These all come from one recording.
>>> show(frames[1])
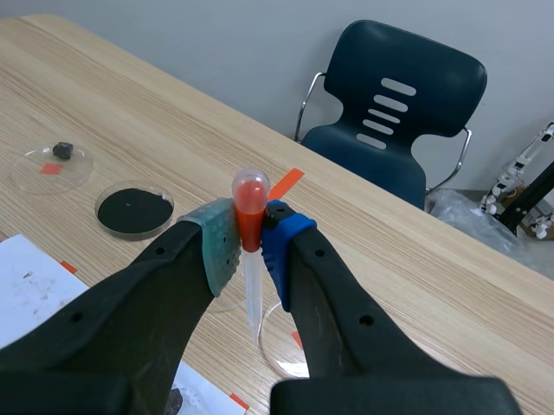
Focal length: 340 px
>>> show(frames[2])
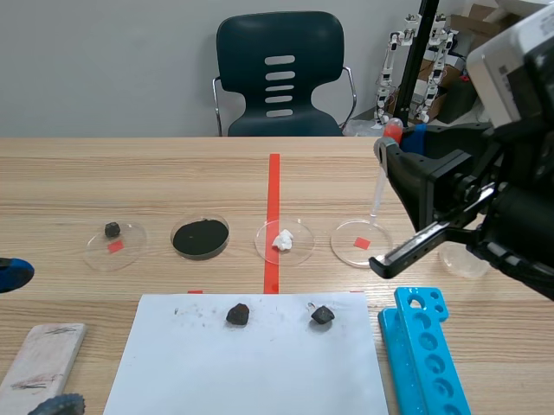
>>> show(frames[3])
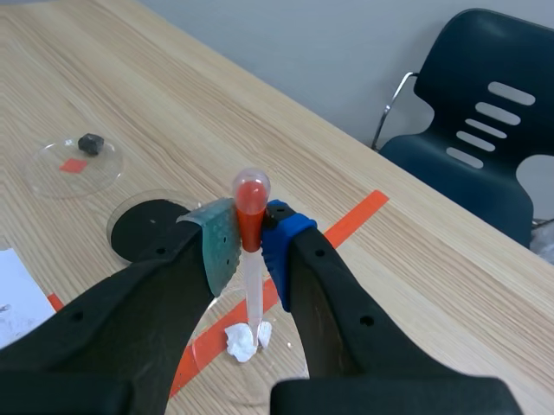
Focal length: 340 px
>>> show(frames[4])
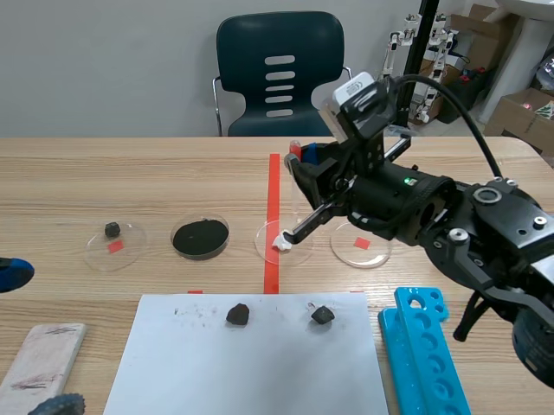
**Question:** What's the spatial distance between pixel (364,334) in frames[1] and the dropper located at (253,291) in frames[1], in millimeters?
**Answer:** 87mm

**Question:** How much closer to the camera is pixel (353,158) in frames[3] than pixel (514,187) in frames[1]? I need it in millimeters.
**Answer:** 1150mm

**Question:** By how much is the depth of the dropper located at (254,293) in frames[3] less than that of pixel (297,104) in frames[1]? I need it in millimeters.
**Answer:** 1092mm

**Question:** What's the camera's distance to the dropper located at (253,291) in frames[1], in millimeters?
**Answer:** 142mm

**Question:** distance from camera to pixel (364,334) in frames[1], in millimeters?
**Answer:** 61mm

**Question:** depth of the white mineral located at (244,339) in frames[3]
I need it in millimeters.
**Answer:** 246mm

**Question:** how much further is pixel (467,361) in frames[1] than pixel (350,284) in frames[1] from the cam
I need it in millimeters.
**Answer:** 301mm

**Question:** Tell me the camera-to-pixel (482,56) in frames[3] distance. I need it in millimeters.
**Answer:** 793mm

